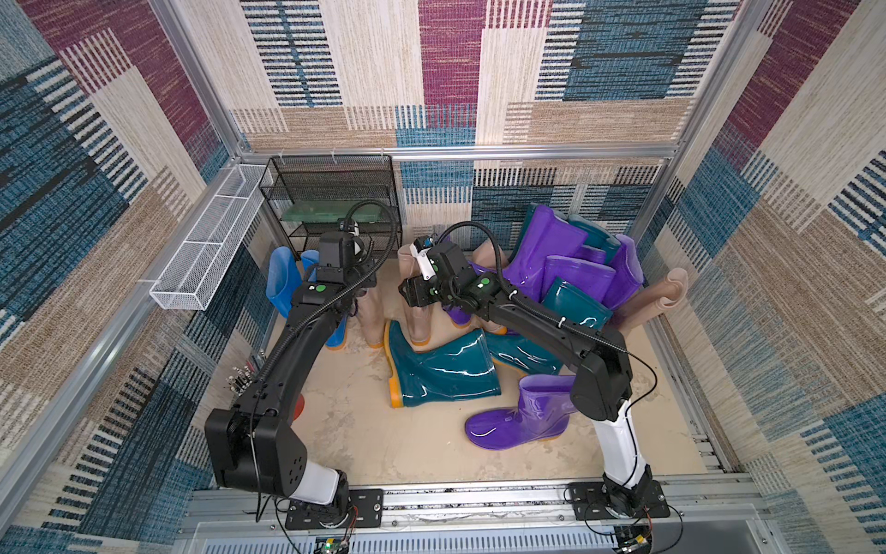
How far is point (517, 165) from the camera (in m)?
1.020
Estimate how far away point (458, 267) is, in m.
0.654
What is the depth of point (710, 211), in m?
0.874
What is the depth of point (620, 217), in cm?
116.5
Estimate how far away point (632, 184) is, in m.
1.069
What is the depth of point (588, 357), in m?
0.513
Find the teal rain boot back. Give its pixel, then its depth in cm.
(596, 236), 92.5 cm
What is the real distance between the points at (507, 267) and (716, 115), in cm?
62.5
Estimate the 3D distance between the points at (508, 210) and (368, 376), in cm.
68.2
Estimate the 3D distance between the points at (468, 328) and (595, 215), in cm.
57.5
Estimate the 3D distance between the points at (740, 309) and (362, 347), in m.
0.940
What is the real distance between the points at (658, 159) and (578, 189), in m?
0.226
